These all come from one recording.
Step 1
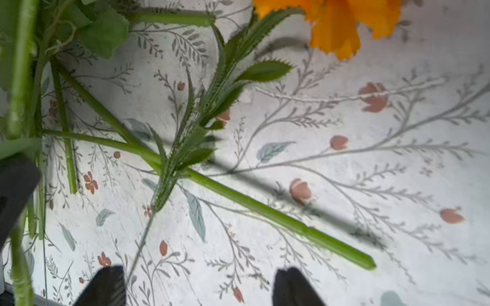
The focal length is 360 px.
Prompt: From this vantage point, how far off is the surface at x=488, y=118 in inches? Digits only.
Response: 5.6

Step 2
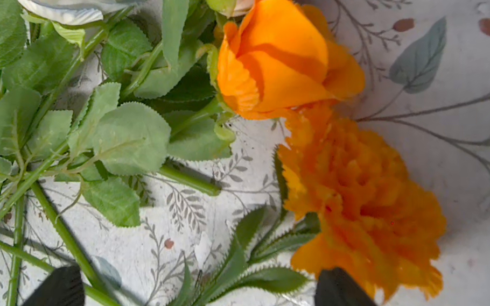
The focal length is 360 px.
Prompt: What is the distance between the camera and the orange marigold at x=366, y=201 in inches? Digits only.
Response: 5.4

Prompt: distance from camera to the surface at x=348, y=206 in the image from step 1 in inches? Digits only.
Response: 7.1

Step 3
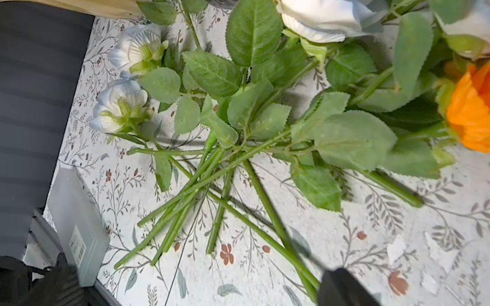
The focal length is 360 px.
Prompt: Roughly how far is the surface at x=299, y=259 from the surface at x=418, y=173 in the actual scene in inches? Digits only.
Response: 4.4

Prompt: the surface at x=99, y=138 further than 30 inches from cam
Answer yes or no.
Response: No.

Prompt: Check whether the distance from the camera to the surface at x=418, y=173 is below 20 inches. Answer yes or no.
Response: Yes.

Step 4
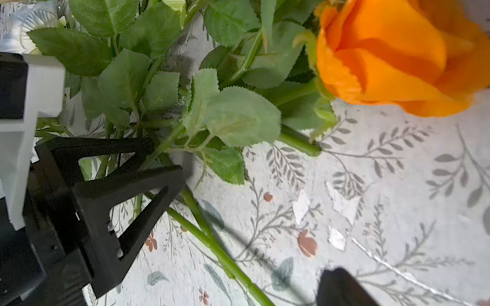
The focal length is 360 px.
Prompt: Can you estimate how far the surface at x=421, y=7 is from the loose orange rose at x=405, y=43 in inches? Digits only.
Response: 0.5

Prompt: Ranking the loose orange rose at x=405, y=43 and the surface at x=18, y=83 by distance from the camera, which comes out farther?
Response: surface at x=18, y=83

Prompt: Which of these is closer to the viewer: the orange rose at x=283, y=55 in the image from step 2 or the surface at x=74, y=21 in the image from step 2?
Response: orange rose at x=283, y=55 in the image from step 2

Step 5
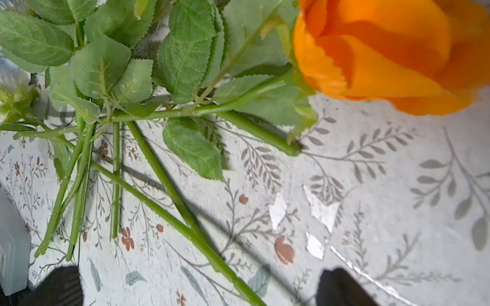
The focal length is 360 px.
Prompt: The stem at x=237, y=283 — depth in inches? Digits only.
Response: 8.5

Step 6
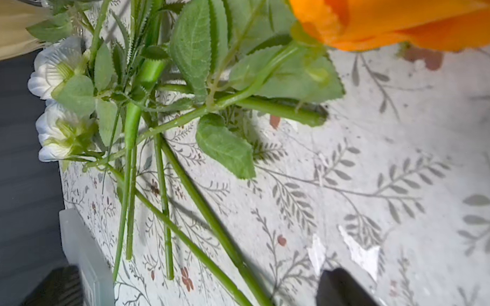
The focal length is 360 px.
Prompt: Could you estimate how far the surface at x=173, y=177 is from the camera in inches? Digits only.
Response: 11.6

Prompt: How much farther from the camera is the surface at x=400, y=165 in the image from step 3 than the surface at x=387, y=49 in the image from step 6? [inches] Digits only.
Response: 4.9

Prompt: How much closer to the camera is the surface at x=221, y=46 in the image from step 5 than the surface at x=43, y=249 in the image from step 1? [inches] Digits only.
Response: 7.8

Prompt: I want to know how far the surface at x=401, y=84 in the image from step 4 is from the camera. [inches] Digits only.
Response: 5.1

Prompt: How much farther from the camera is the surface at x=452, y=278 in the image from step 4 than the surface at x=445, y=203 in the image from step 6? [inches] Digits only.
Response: 1.7

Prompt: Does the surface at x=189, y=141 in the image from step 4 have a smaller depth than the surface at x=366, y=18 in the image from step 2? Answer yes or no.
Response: No.

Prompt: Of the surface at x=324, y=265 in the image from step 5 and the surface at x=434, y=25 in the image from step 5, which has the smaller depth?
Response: surface at x=434, y=25 in the image from step 5

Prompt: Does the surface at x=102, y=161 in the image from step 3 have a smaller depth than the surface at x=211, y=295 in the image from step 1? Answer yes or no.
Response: No.

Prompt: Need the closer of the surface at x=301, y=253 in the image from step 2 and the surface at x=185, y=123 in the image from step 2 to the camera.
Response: surface at x=301, y=253 in the image from step 2

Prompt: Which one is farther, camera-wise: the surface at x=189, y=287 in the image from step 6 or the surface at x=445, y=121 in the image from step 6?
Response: surface at x=189, y=287 in the image from step 6

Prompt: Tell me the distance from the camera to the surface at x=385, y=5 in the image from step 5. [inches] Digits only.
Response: 4.1

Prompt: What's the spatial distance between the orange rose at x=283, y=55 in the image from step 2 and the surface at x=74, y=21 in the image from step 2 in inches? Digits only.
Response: 4.4

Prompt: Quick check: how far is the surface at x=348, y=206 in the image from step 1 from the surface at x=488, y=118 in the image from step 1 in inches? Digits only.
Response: 2.6

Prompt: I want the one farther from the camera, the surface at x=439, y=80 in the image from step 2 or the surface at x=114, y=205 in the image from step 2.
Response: surface at x=114, y=205 in the image from step 2

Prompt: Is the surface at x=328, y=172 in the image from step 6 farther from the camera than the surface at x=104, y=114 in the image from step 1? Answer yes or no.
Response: No.

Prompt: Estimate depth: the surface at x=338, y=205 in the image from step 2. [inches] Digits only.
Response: 5.1

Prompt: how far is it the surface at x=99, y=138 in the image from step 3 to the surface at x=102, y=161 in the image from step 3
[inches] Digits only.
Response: 1.8

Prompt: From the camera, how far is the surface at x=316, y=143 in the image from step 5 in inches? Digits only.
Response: 7.2

